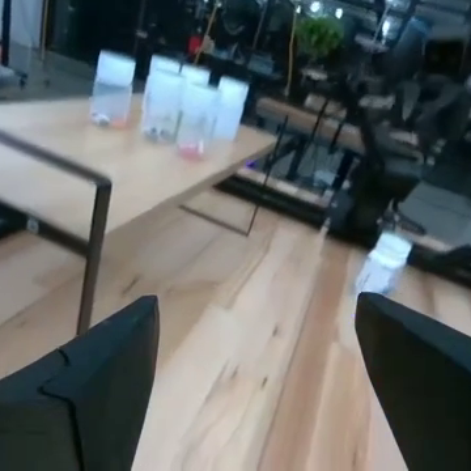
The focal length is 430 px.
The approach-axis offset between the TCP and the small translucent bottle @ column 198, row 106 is 0.289 m.
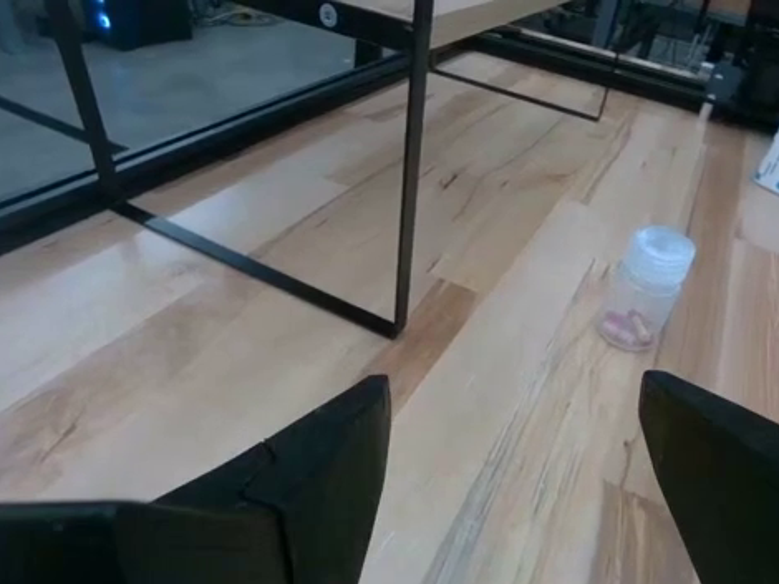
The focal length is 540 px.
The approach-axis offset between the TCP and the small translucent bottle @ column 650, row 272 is 0.157 m.
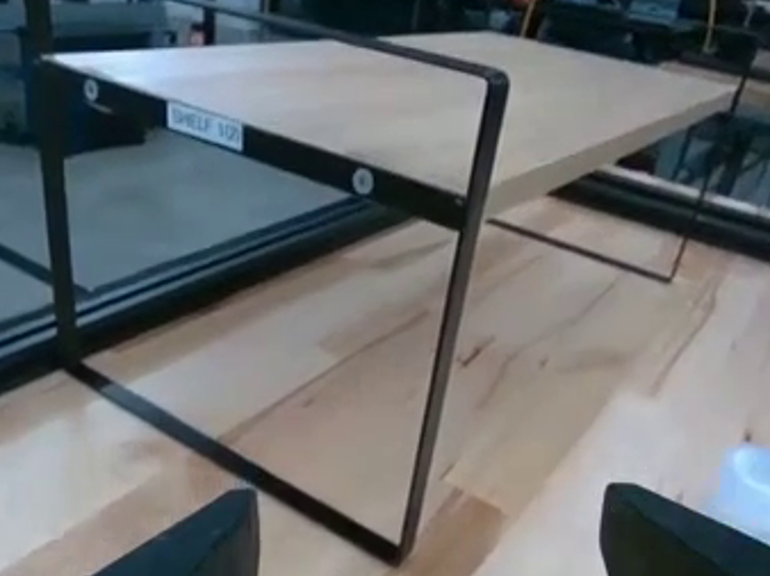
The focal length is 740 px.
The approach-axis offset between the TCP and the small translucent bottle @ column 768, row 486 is 0.141 m.
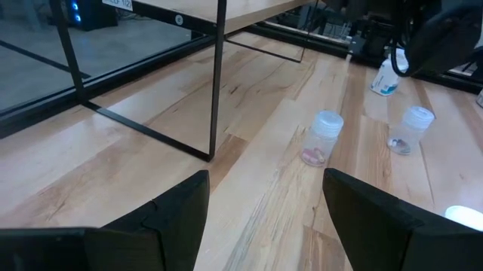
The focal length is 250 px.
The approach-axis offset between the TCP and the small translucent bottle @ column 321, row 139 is 0.161 m.
